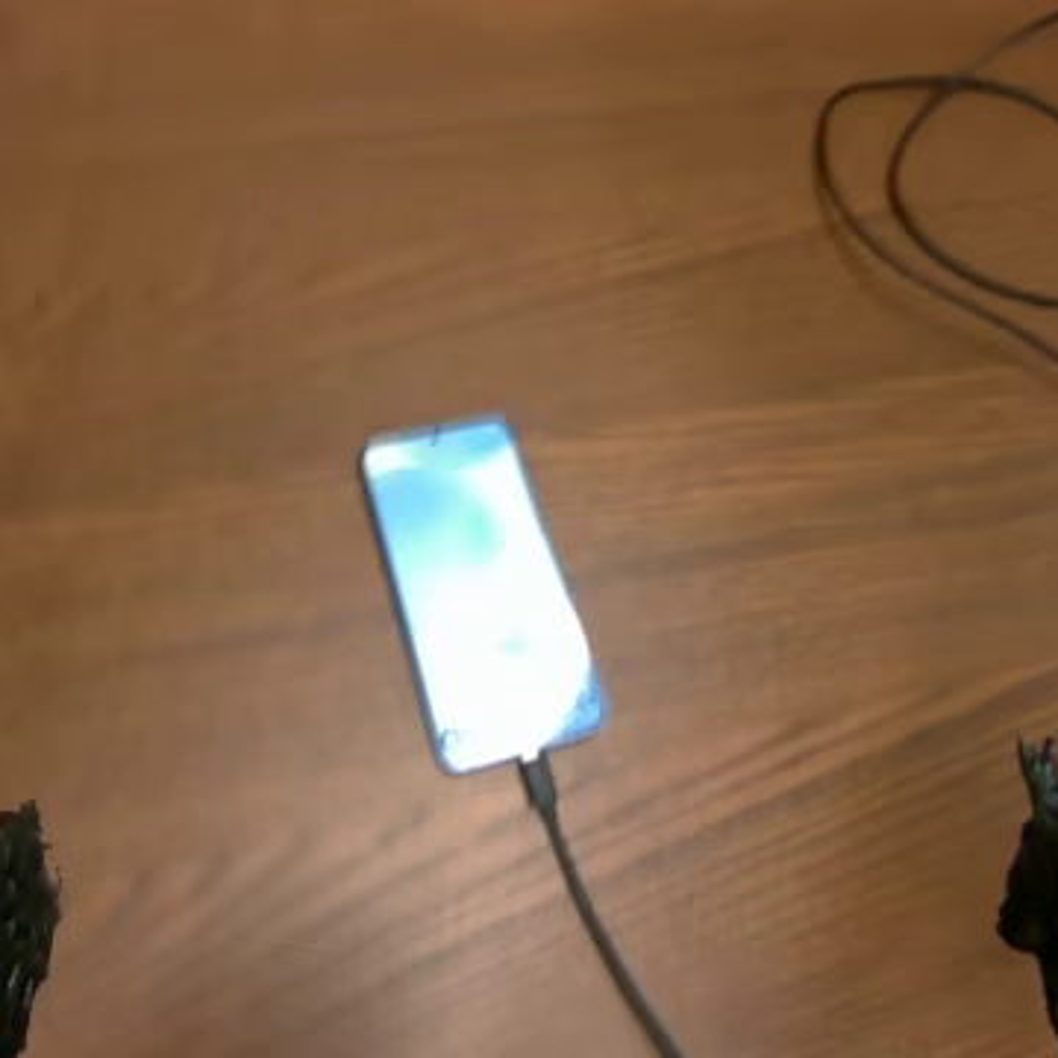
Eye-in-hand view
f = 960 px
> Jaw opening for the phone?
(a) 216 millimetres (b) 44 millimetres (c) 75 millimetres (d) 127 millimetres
c
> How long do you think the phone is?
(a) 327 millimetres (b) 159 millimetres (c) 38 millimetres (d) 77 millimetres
b
